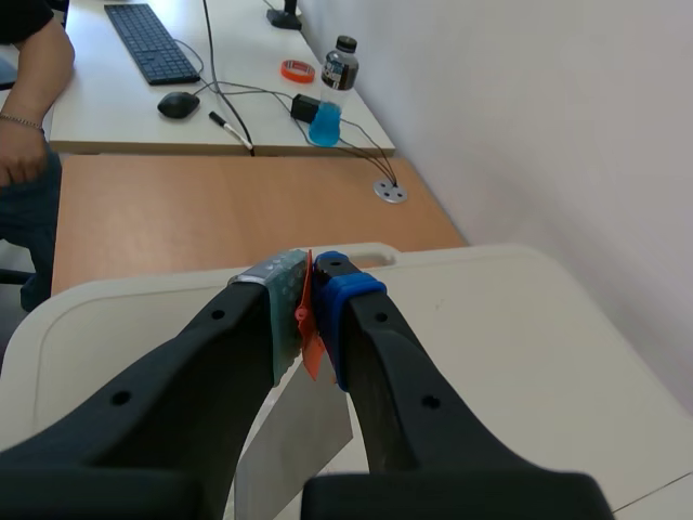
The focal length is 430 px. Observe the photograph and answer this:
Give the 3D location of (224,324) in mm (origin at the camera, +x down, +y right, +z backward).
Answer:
(13, -26, -85)

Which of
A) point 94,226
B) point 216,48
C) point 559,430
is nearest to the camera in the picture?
point 559,430

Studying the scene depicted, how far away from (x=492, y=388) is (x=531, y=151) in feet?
1.557

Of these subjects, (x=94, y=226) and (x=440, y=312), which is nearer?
(x=440, y=312)

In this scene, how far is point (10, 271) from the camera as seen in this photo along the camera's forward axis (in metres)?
1.209

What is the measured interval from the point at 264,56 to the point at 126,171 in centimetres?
60.6

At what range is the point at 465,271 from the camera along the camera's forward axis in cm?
45.3

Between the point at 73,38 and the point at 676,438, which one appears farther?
the point at 73,38

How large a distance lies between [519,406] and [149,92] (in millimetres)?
924

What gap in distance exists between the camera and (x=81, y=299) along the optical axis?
12.38 inches

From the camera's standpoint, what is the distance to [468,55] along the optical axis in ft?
2.603

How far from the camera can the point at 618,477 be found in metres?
0.332

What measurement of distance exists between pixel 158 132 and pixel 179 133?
0.122ft

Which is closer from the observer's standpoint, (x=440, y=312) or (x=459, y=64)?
(x=440, y=312)

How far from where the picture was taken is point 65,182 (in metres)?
0.678

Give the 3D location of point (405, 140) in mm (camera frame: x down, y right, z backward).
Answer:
(-282, 126, -1016)

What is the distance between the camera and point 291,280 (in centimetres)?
11.6

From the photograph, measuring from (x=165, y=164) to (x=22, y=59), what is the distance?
319 millimetres

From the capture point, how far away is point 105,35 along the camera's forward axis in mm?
1015

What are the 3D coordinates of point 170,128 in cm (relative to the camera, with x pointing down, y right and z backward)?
(-25.7, -36.1, -83.3)

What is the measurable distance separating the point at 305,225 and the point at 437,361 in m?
0.450

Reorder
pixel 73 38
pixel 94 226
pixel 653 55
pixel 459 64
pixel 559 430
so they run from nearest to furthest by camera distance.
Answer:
pixel 559 430 < pixel 653 55 < pixel 94 226 < pixel 459 64 < pixel 73 38

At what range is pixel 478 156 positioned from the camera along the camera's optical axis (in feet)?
2.648
